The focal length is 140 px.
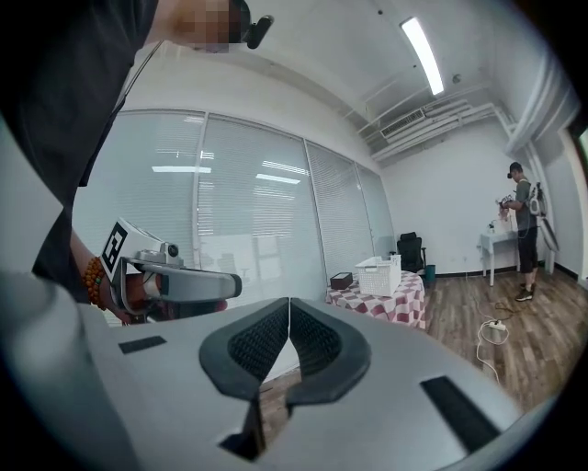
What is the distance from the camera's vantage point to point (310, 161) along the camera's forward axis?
1505mm

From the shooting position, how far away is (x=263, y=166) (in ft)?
3.857

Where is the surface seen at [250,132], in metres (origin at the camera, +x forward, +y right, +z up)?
(1.143, -0.407, 0.968)

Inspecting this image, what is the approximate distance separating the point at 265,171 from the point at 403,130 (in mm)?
2705

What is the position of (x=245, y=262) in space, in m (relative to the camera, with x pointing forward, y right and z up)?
(0.996, -0.349, -0.223)

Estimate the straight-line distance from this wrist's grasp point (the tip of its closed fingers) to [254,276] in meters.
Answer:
0.991

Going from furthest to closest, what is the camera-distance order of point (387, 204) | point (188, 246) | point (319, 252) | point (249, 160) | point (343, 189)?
point (387, 204), point (343, 189), point (319, 252), point (249, 160), point (188, 246)

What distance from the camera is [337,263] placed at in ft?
4.852

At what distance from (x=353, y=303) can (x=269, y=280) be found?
2.115ft

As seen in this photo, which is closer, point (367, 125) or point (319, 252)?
point (319, 252)

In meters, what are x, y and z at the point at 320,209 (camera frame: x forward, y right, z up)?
(1.461, 0.299, 0.254)

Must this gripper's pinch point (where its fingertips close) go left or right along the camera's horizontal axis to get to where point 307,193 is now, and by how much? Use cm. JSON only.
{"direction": "right", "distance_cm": 16.2}

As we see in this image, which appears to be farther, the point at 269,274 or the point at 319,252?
the point at 319,252

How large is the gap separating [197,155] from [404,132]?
3.203 meters

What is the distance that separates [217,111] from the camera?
95.6cm

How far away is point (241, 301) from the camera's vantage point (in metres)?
0.934

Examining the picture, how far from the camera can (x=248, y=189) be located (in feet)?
3.536

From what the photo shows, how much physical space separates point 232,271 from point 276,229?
0.483 meters

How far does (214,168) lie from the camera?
3.086ft

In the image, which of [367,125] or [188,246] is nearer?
[188,246]

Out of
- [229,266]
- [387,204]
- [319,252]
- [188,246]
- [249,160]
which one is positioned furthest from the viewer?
[387,204]

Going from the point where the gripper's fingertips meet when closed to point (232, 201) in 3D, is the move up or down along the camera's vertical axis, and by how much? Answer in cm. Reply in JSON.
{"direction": "up", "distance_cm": 29.0}

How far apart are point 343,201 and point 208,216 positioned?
1.537 m

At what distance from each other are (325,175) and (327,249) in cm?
91.0

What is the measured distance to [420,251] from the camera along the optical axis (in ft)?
6.986

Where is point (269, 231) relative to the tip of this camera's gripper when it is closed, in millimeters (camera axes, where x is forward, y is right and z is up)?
(1028, -181, 66)

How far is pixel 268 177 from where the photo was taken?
1.191m
